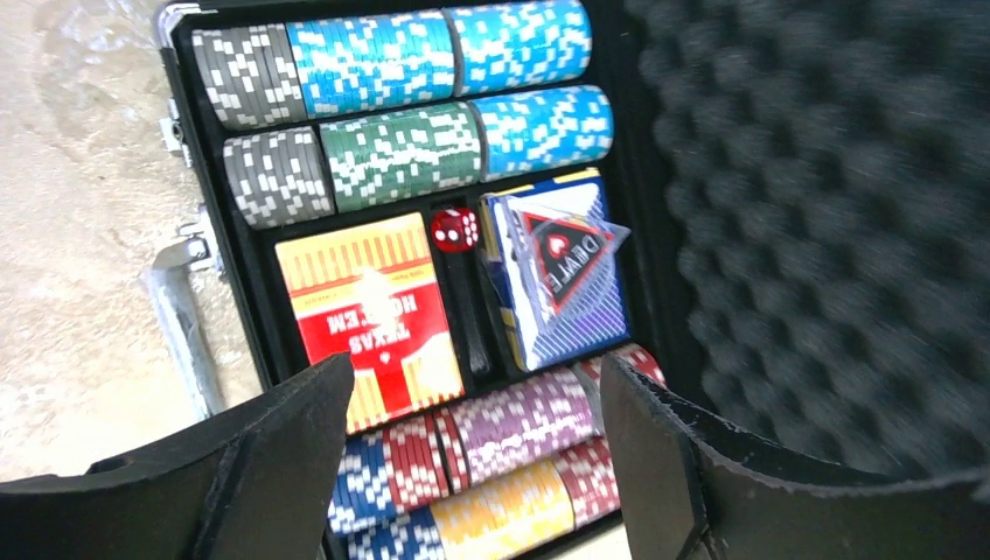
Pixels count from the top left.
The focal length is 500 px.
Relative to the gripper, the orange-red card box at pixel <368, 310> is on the left.
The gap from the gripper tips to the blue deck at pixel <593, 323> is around 0.133 m.
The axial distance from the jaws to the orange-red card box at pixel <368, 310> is 0.063 m.
